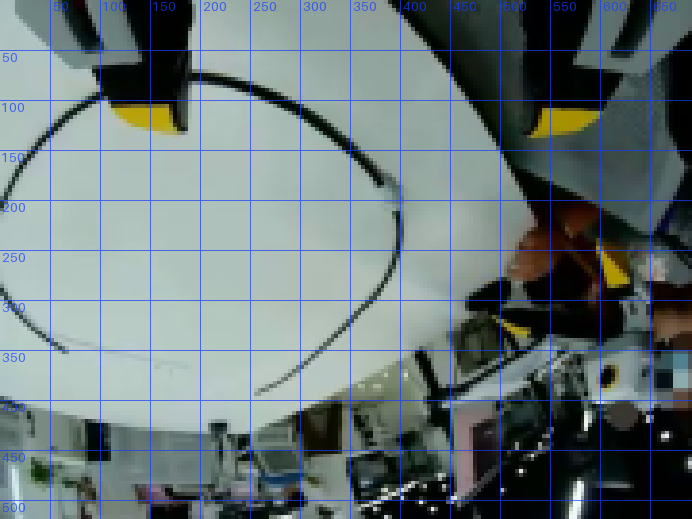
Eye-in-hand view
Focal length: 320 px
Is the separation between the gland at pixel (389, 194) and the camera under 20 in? Yes.
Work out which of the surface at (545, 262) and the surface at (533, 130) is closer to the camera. The surface at (533, 130).
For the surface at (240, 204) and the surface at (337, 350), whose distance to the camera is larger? The surface at (337, 350).
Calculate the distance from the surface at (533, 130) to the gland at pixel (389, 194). Approx. 8.1 in.
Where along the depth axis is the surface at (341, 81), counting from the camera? Approx. 8.1 in.
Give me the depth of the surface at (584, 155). Approx. 9.2 in.
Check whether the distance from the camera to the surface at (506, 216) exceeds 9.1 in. Yes.
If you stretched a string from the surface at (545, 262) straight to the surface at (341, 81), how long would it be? Approx. 17.0 in.
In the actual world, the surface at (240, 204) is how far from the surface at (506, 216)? Approx. 13.2 in.
